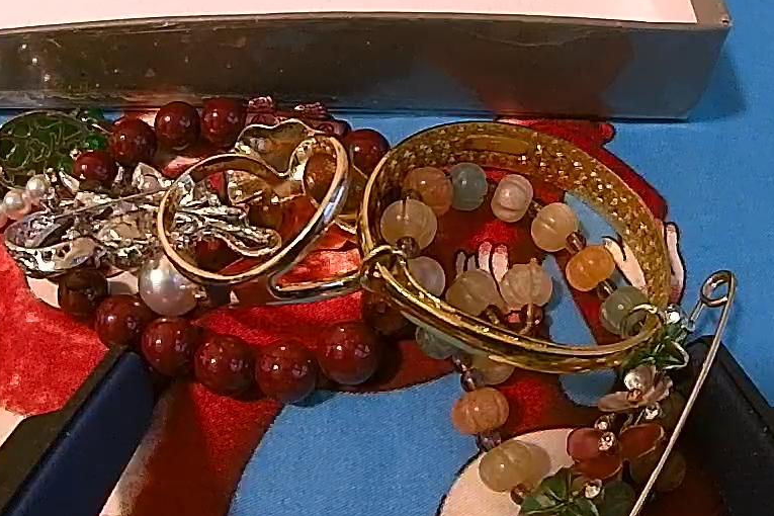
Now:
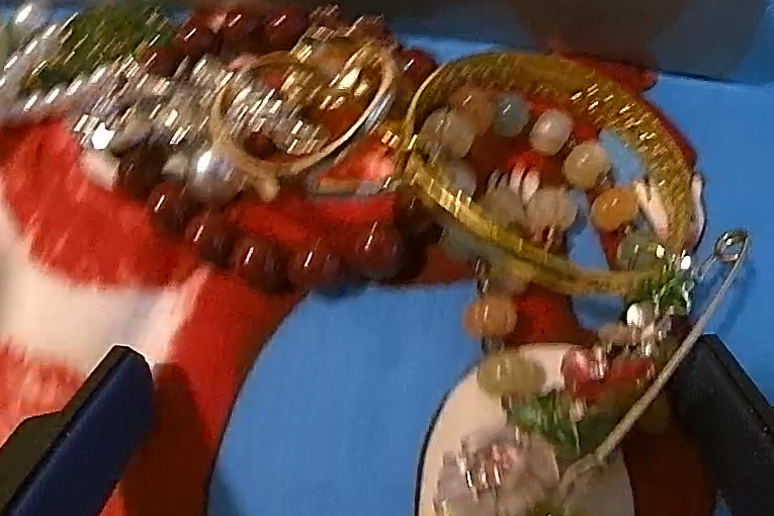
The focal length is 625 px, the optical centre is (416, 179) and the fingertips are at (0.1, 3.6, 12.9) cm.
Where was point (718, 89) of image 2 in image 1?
[679, 130]
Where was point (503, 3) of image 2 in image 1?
[447, 72]
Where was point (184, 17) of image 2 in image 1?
[115, 118]
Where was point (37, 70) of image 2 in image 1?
out of view
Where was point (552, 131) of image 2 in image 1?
[513, 198]
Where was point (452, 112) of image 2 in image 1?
[410, 202]
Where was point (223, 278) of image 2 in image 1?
[190, 393]
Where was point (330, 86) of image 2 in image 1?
[277, 182]
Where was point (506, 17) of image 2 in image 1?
[452, 86]
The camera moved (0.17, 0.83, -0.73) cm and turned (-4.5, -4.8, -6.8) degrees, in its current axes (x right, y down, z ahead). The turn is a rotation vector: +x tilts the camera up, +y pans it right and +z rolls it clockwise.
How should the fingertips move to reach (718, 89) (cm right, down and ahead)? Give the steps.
In image 1: (679, 130)
Lens distortion: too large to triangulate
Depth by eye ≈ 14.7 cm
Right of the camera ≈ 7.8 cm
Down from the camera ≈ -2.3 cm
Offset = (right, down, depth) − fingertips = (7.8, -2.3, 14.7) − (0.1, 3.6, 12.9) = (7.7, -5.9, 1.8) cm
Is that point where the fingertips would close? no
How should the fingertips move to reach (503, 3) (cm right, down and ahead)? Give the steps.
In image 1: (447, 72)
Lens distortion: too large to triangulate
Depth by eye ≈ 14.2 cm
Right of the camera = (x − centre x) × depth / focal length = (503 − 416) × 14.2 / 625 = 2.0 cm
Down from the camera = (y − centre y) × depth / focal length = (3 − 179) × 14.2 / 625 = -4.0 cm
Offset = (right, down, depth) − fingertips = (2.0, -4.0, 14.2) − (0.1, 3.6, 12.9) = (1.9, -7.6, 1.3) cm
Is that point where the fingertips would close? no
